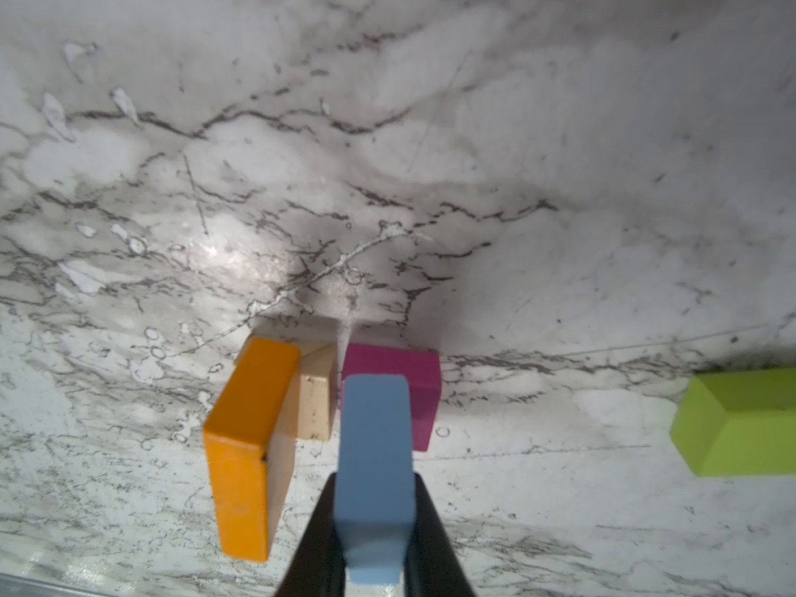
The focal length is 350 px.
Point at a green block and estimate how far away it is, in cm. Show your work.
Pixel: (752, 422)
Endpoints: (762, 369), (766, 475)
Size in pixels = √((766 − 762)² + (475 − 369)²) = 106 px
True size ≈ 3.1 cm
Depth = focal length × true size / size in pixels = 350 × 3.1 / 106 = 10.2 cm
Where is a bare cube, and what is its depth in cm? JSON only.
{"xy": [317, 399], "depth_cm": 10.6}
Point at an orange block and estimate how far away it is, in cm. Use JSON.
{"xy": [247, 443], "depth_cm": 7.2}
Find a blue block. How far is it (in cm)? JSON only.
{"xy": [373, 422], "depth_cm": 7.2}
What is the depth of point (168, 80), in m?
0.077
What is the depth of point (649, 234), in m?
0.085
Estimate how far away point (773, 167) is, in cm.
7.5
